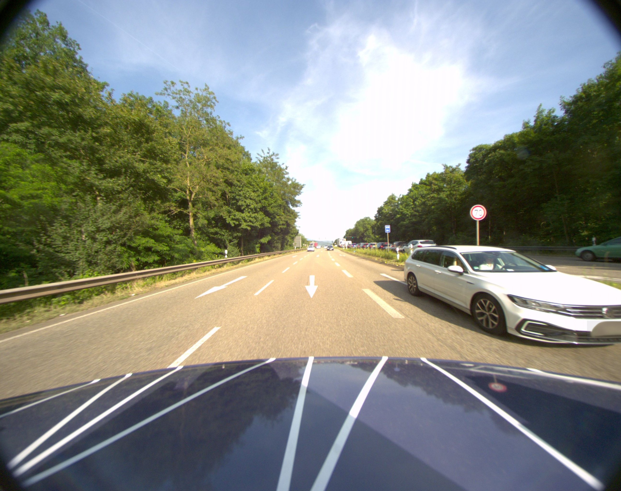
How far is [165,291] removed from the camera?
28.1ft

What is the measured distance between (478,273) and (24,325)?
1035 centimetres

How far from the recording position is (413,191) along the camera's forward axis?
50.9 meters

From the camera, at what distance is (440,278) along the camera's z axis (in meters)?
4.98

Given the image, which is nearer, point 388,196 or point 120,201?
point 120,201

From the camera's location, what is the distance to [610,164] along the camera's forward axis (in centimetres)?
1546

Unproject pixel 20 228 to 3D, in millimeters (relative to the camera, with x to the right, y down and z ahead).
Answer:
(-14691, -979, 11011)

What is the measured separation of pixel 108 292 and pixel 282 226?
30788mm

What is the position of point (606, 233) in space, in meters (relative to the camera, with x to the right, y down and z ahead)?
(21.77, -1.06, 16.12)

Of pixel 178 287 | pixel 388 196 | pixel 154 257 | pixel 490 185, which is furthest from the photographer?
pixel 388 196

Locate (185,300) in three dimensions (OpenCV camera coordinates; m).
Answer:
(-4.17, 1.72, 7.20)

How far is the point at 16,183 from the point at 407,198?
56.7 m

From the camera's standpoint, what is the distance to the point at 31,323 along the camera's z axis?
513cm

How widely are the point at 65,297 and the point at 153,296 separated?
7.35ft

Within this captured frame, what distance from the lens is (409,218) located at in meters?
50.0

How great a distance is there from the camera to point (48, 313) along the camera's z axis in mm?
5508

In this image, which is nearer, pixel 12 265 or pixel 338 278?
pixel 338 278

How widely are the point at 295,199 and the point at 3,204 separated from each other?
31.8m

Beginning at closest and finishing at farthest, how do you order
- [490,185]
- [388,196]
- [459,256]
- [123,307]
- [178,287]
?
[459,256], [123,307], [178,287], [490,185], [388,196]

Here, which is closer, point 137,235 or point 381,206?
point 137,235

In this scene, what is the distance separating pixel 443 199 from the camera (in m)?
36.9

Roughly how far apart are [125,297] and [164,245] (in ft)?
54.5

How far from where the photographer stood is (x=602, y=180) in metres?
15.9
